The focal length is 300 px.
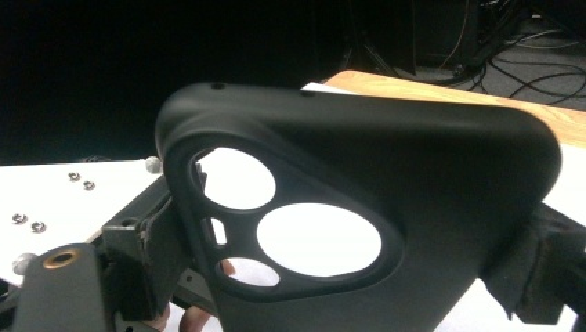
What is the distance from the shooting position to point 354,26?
4.634ft

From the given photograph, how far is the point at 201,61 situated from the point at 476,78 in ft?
4.370

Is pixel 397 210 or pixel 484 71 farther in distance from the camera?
pixel 484 71

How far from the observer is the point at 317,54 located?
4.869 ft

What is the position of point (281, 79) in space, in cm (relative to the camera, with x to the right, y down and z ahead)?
(-5.0, -38.8, 135.9)

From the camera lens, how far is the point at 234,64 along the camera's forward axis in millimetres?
1153

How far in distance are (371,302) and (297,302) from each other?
0.071 ft

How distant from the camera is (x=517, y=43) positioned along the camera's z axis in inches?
63.39

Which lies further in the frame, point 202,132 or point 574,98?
point 574,98

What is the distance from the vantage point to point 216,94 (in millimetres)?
62

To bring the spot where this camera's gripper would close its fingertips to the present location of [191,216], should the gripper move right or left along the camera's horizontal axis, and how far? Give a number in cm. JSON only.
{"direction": "left", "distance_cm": 3.4}

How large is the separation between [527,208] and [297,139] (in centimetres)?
5.3

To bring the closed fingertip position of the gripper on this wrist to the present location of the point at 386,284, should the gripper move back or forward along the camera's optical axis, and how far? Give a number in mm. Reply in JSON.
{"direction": "back", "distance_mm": 29}

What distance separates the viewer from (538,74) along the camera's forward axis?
1385 mm

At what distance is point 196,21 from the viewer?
3.263ft

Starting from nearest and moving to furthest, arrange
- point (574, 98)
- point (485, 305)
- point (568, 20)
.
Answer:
point (485, 305)
point (574, 98)
point (568, 20)

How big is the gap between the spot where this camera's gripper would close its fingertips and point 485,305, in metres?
0.223

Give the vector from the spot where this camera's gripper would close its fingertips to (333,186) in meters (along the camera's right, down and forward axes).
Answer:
(0.000, -0.002, -0.048)

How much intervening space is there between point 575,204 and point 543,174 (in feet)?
1.013

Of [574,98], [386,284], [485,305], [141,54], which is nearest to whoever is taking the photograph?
[386,284]

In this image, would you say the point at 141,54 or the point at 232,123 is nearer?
the point at 232,123

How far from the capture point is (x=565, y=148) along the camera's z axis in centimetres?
32.7

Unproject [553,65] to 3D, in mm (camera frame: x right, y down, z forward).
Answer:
(1218, -465, 1392)

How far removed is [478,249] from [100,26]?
1.008 meters

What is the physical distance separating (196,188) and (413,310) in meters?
0.072

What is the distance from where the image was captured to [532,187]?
62 millimetres

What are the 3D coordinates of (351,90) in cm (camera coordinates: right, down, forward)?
(11.6, -14.6, 58.5)
